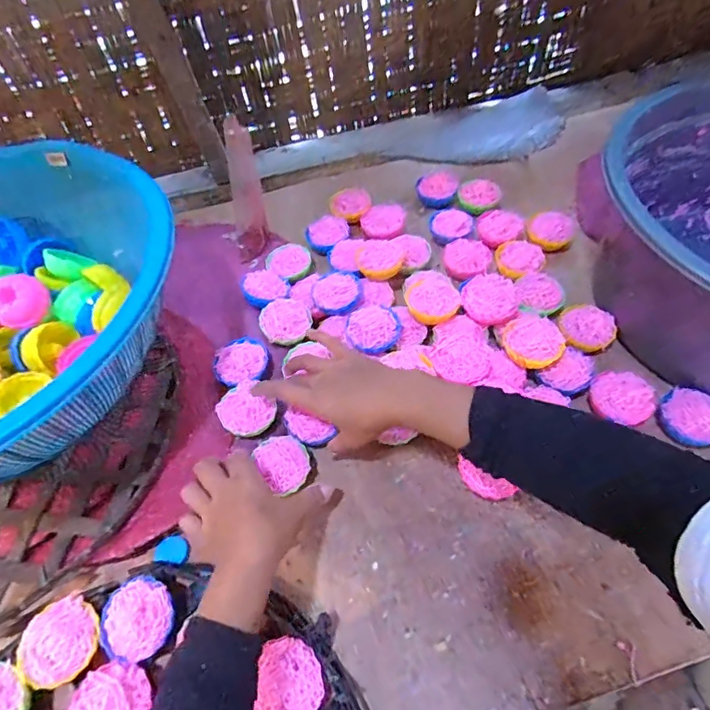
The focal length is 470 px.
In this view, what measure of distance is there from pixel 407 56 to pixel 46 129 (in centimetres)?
59.9

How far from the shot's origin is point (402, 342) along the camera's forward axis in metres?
0.54

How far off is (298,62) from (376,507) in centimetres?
72.2

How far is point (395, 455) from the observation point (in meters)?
0.49

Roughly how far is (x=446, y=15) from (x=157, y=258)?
66.6 centimetres

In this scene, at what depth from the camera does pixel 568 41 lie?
0.82m

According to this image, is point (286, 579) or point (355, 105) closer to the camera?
point (286, 579)

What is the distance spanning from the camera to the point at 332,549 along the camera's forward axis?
44.6cm

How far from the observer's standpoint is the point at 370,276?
589mm

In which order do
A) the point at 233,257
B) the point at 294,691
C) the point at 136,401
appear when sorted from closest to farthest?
1. the point at 294,691
2. the point at 136,401
3. the point at 233,257

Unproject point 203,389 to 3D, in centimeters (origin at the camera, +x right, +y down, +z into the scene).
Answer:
(-17.0, 3.9, 52.8)

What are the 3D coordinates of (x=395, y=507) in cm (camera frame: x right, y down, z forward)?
(4.0, 15.0, 46.2)

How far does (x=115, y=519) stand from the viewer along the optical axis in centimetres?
44.3

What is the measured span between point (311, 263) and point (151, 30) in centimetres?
35.6

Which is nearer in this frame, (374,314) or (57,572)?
(57,572)

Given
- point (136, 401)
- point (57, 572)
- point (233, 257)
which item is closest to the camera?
point (57, 572)

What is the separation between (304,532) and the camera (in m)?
0.45

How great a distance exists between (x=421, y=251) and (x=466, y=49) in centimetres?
44.6

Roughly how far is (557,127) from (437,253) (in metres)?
0.36

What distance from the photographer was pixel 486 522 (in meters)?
0.45

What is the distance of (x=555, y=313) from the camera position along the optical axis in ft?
1.82

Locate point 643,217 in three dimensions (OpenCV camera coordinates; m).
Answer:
(0.257, -0.123, 0.422)

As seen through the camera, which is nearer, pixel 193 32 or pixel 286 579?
pixel 286 579
